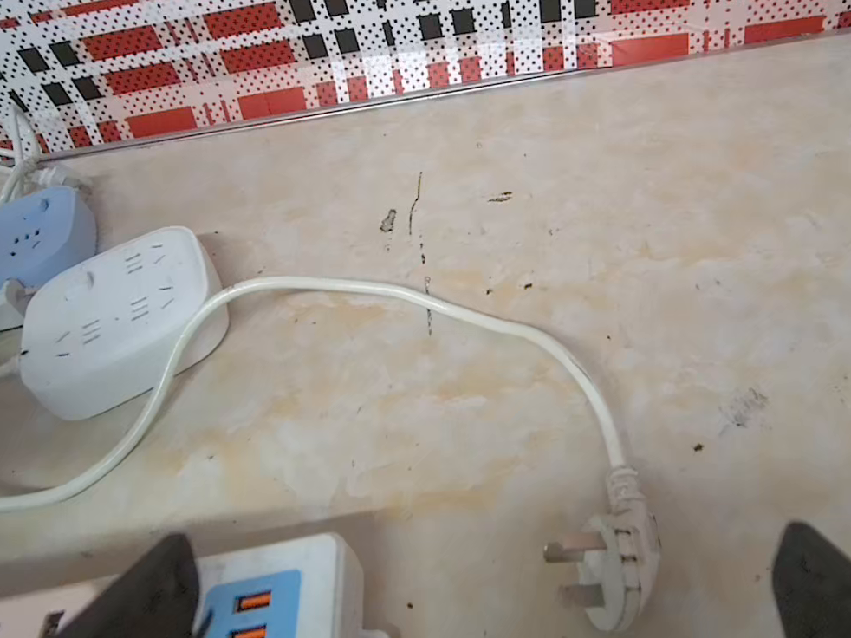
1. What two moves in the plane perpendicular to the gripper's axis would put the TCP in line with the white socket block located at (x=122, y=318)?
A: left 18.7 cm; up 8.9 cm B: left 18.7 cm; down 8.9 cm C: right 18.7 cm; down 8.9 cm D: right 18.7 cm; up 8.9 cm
B
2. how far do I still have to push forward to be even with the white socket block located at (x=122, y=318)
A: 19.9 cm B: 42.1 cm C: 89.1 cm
A
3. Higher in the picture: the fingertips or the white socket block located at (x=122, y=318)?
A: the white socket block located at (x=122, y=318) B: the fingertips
A
